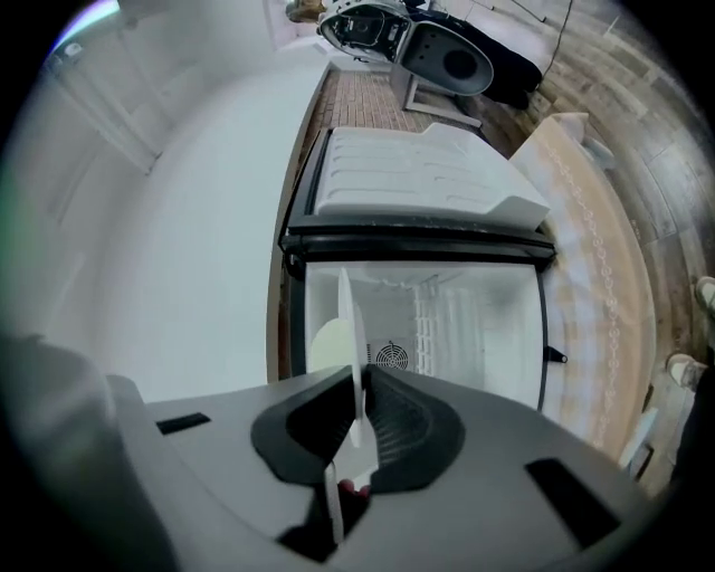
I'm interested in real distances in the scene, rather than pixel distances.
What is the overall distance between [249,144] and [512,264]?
46.23 inches

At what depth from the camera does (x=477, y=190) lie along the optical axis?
10.60 inches

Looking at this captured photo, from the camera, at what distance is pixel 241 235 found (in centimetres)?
52.9

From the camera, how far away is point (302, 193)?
0.657 feet

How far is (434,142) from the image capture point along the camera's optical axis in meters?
0.344

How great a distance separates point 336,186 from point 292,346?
0.229 metres

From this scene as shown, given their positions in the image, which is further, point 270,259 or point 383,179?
point 270,259

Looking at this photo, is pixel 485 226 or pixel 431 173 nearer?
pixel 485 226

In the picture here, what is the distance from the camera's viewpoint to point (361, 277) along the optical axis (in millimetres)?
259

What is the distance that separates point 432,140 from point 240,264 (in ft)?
2.283

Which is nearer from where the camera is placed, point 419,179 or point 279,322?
point 419,179

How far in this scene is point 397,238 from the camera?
184mm

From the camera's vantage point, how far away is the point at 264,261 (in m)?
0.513

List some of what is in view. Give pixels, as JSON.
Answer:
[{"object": "plate", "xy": [355, 336]}]

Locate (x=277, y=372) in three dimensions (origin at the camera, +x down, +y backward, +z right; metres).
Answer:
(0.311, -0.521, -0.292)

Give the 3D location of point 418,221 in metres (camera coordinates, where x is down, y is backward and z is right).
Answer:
(-0.073, -0.184, 0.067)

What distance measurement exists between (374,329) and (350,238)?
27.8cm

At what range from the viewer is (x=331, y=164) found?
25.8cm
